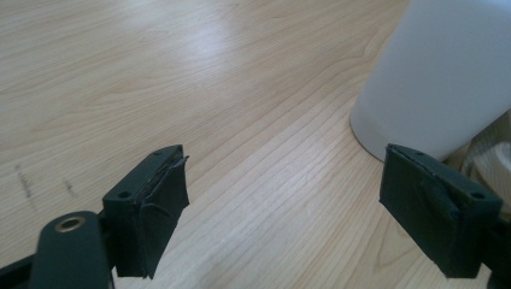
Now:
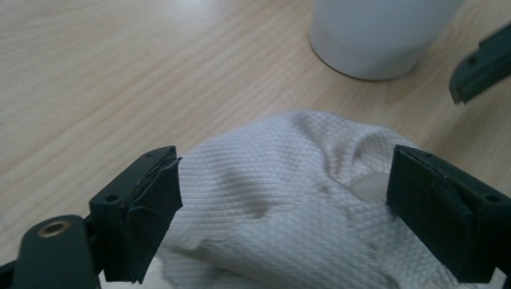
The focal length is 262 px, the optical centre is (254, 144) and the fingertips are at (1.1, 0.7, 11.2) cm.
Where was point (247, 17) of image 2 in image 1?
[296, 103]
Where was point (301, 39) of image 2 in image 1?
[345, 126]
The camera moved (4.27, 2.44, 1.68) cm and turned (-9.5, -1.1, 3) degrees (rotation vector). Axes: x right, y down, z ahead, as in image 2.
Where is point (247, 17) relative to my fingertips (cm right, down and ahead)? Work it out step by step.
Match in image 1: (296, 103)
Lens distortion: small
With the camera's turn undone = (296, 103) rotated by (9.5, 1.1, -3) degrees = (300, 54)
Parallax in x = 300 - 247 = 53 px
Pixels from centre = 300 - 254 = 46 px
Depth = (focal length × move right - pixels from centre × move ahead) / parallax = (262 × 4.27 - 46 × 1.68) / 53 = (1118.74 - 77.28) / 53 = 1041.46 / 53 = 19.7 cm
Right of the camera = (x - centre x) × depth / focal length = (247 - 254) × 19.7 / 262 = -0.5 cm
Down from the camera = (y - centre y) × depth / focal length = (17 - 144) × 19.7 / 262 = -9.5 cm
From the fingertips = (right, down, depth) - fingertips = (-0.5, -9.5, 19.7) - (1.1, 0.7, 11.2) = (-1.6, -10.2, 8.5) cm
Between the fingers? no
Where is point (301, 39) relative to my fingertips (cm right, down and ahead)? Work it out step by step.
Match in image 1: (345, 126)
Lens distortion: small
With the camera's turn undone = (345, 126) rotated by (9.5, 1.1, -3) degrees = (351, 76)
Parallax in x = 351 - 301 = 50 px
Pixels from centre = 351 - 254 = 97 px
Depth = (focal length × move right - pixels from centre × move ahead) / parallax = (262 × 4.27 - 97 × 1.68) / 50 = (1118.74 - 162.96) / 50 = 955.78 / 50 = 19.1 cm
Right of the camera = (x - centre x) × depth / focal length = (301 - 254) × 19.1 / 262 = 3.4 cm
Down from the camera = (y - centre y) × depth / focal length = (39 - 144) × 19.1 / 262 = -7.7 cm
From the fingertips = (right, down, depth) - fingertips = (3.4, -7.7, 19.1) - (1.1, 0.7, 11.2) = (2.3, -8.4, 7.9) cm
Between the fingers? no
